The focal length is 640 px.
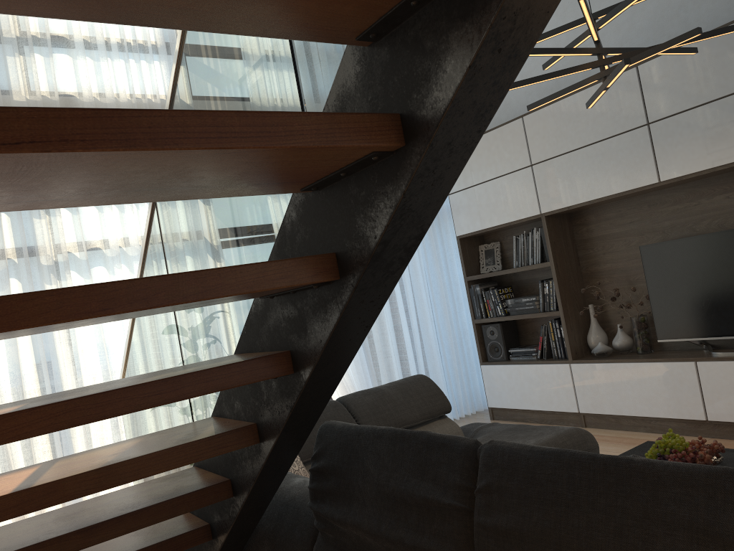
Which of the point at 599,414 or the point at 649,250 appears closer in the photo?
the point at 649,250

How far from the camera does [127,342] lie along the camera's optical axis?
269cm

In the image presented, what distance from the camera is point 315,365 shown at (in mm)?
1289

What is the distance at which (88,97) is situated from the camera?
4.48 m

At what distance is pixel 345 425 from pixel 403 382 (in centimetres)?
223

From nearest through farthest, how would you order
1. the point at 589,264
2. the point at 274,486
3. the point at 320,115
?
the point at 320,115 → the point at 274,486 → the point at 589,264

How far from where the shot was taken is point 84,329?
4350 millimetres

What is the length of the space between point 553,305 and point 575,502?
4.20 m

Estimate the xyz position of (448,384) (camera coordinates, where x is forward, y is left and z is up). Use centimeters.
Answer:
(600, -77, -103)

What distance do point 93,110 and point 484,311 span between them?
516cm

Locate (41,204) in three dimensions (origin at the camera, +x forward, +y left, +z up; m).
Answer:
(0.91, 0.47, 0.10)

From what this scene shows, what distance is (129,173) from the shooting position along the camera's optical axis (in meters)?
0.84

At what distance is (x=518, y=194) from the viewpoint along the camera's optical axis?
514cm

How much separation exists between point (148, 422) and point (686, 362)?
3.37m

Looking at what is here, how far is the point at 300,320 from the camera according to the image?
1313 mm

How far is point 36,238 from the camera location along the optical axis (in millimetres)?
4196

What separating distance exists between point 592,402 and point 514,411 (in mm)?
859

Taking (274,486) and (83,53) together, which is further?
(83,53)

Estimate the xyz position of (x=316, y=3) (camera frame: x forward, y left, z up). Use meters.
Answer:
(0.83, 0.07, 0.36)

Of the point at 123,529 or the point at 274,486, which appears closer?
the point at 123,529

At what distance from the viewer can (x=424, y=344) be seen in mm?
5933

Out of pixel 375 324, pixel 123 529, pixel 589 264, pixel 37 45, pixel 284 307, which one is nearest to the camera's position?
pixel 284 307

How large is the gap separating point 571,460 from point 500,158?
4.45 m
